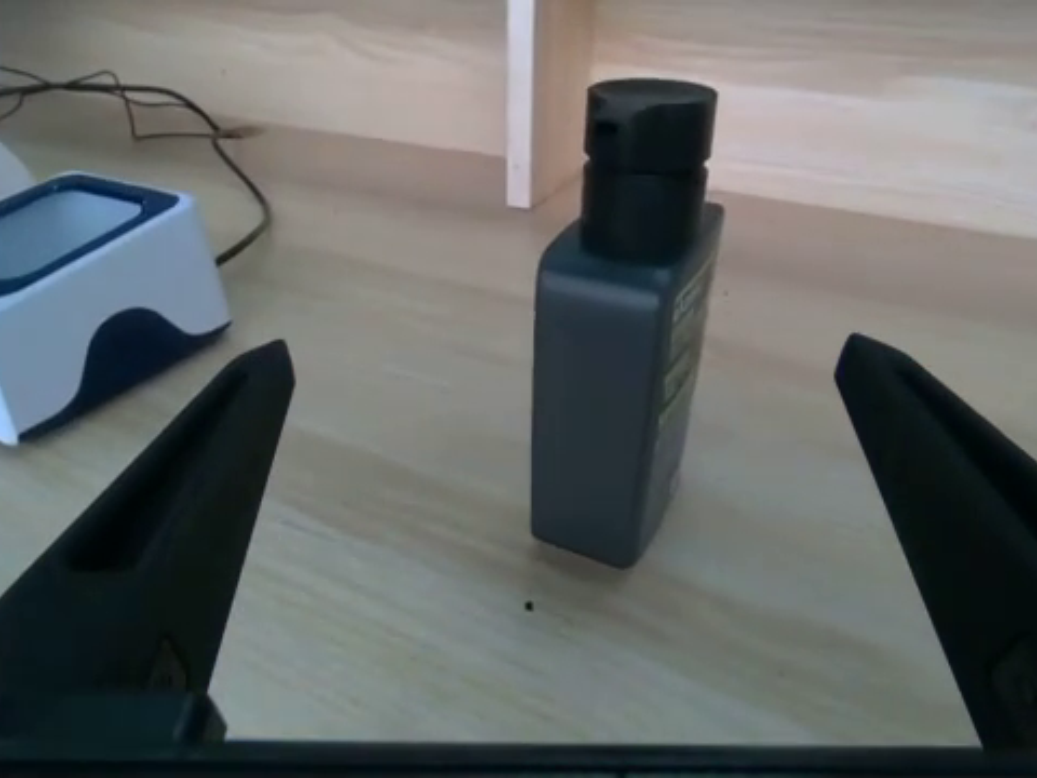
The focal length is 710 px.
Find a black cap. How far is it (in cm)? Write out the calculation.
Position in the image: (649, 163)
Edges: (643, 260), (653, 79)
Size in the image = √((653 - 643)² + (260 - 79)²) = 181 px
True size ≈ 4.1 cm
Depth = focal length · true size / size in the image = 710 · 4.1 / 181 = 16.1 cm
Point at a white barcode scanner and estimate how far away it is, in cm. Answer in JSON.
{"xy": [20, 297], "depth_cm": 24.0}
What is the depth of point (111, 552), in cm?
7.7
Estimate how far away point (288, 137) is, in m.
0.611
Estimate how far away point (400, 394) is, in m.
0.291
